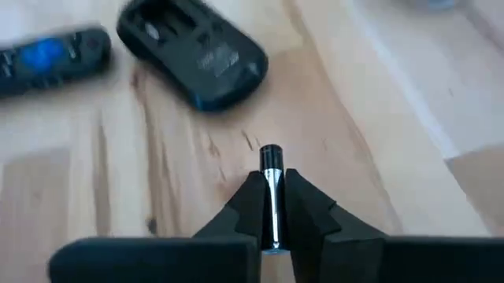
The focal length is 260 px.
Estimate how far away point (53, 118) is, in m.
0.176
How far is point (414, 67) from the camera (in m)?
0.172
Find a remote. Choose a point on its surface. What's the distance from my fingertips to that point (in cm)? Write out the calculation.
Where the fingertips would meet: pixel (275, 184), depth ≈ 10.9 cm
Remote: pixel (60, 58), depth ≈ 17.5 cm
Forward = object depth - fingertip depth = 17.5 - 10.9 = 6.6 cm
Right of the fingertips ≈ -14.3 cm
Down from the fingertips ≈ -7.6 cm
Distance = √(forward² + right² + down²) = √(6.6² + (-14.3)² + (-7.6)²) = 17.5 cm
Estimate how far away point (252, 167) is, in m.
0.152
